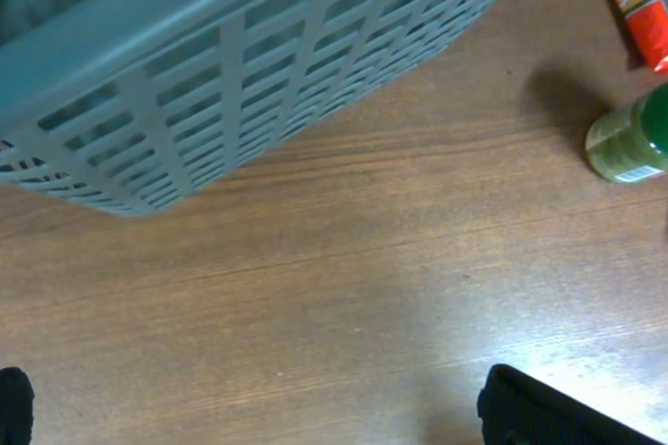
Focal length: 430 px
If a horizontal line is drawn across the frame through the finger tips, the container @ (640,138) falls above it.
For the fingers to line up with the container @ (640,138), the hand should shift 29 centimetres to the right.
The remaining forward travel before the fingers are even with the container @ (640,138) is 27 centimetres.
